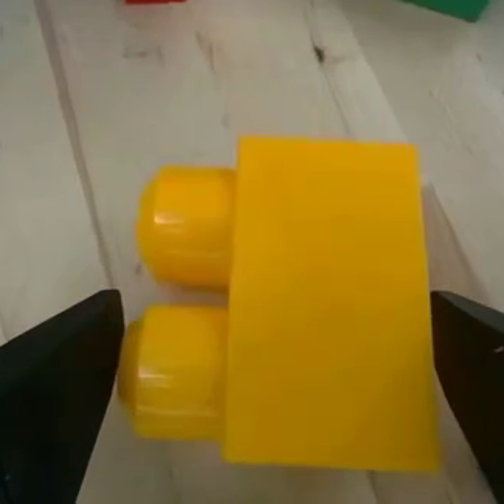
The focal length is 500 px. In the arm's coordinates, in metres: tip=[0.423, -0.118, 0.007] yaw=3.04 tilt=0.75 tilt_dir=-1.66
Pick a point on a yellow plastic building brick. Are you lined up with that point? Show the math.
Yellow plastic building brick: at (317, 306)
Going straight down, the gripper lands at: (280, 317)
Error right in the picture ≈ 0.006 m
Error up in the picture ≈ -0.002 m
Picture right, in the arm's axes = (cos(yaw), sin(yaw)) = (cos(3.04), sin(3.04)) = (-0.995, 0.101)
Picture up, in the arm's axes = (-sin(yaw), cos(yaw)) = (-0.101, -0.995)
Move = error right · picture right + error up · picture up = 0.006 · (-0.995, 0.101) + (-0.002) · (-0.101, -0.995) = (-0.006, 0.003) m
New position = tip + move = (0.423, -0.118) + (-0.006, 0.003) = (0.417, -0.115) m
Length of the move = √((-0.006)² + 0.003²) = 0.007 m
Lined up (within 0.02 m)? 0.007 < 0.02, so yes
